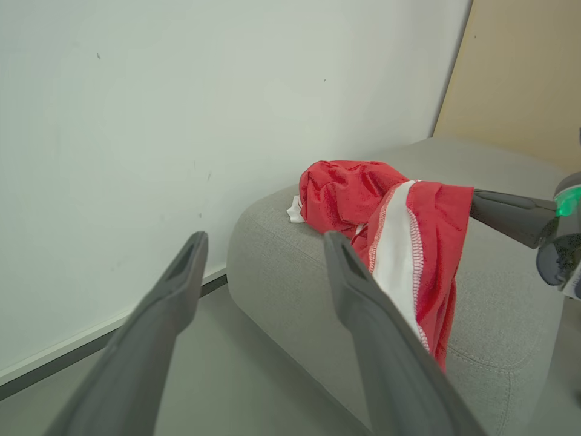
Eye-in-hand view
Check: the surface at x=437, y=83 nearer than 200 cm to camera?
Yes.
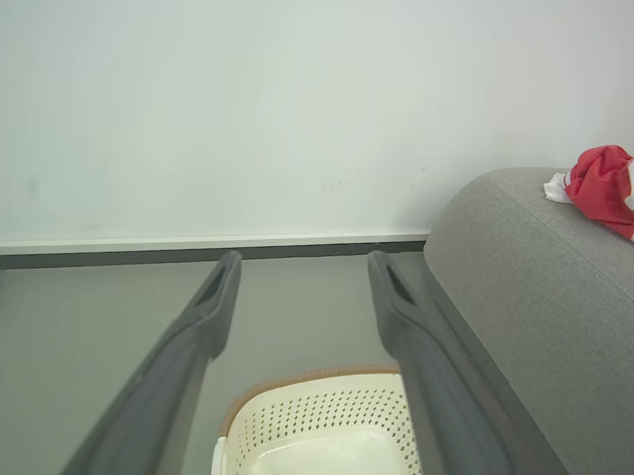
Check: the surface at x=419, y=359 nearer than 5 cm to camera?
No.
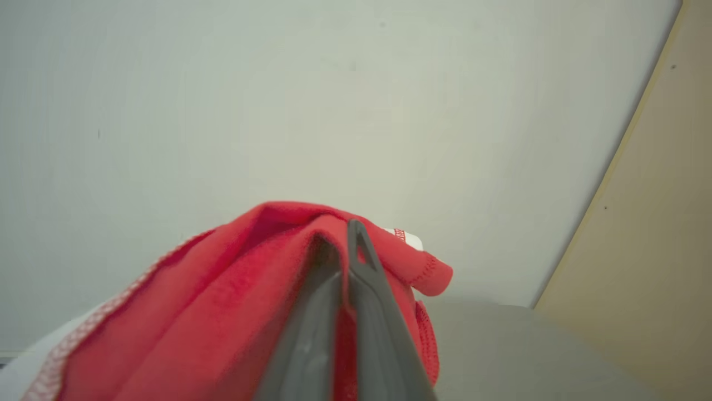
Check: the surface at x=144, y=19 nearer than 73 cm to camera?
Yes.
